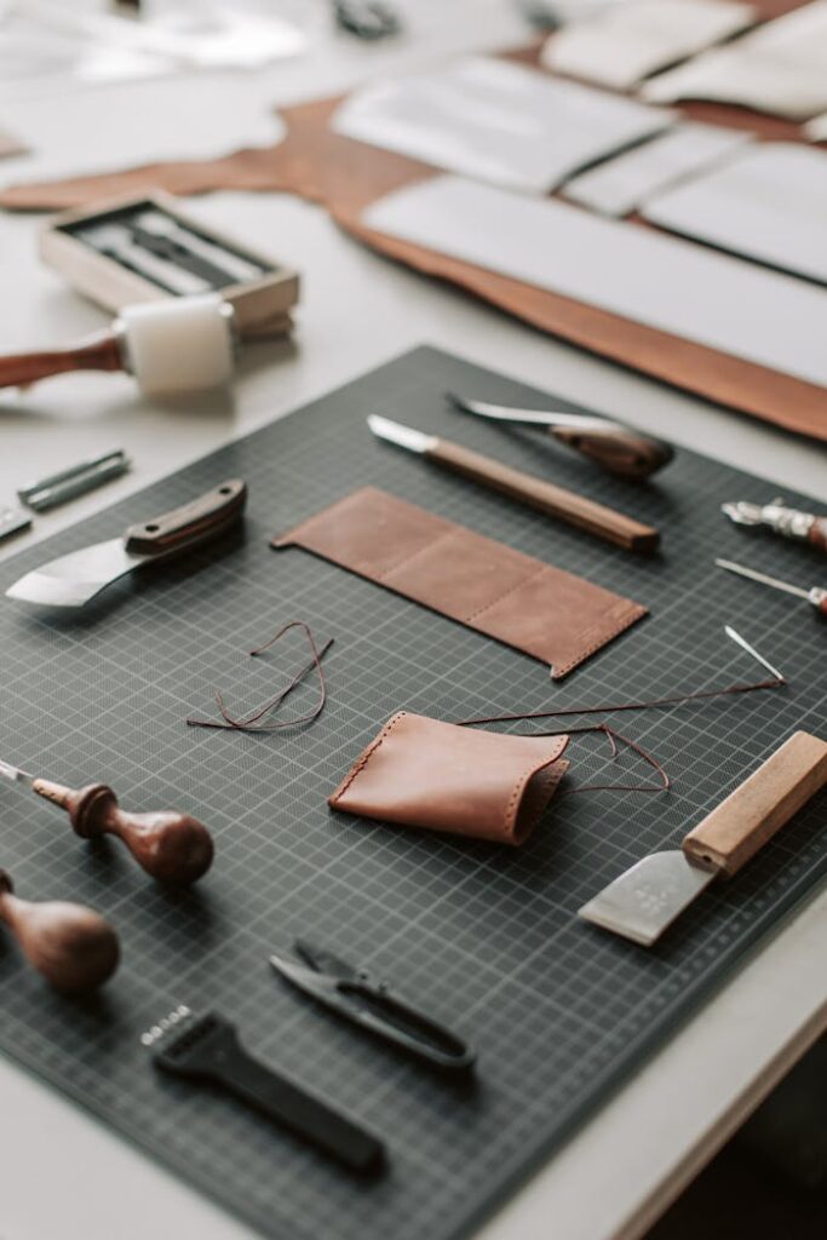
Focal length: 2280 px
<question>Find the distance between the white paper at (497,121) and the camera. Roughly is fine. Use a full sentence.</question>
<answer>From where the picture was taken, the white paper at (497,121) is about 1706 mm away.</answer>
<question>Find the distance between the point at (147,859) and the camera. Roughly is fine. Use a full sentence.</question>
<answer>From where the picture was taken, the point at (147,859) is about 1024 mm away.</answer>
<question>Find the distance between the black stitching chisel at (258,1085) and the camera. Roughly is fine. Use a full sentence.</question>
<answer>From where the picture was taken, the black stitching chisel at (258,1085) is about 952 mm away.</answer>
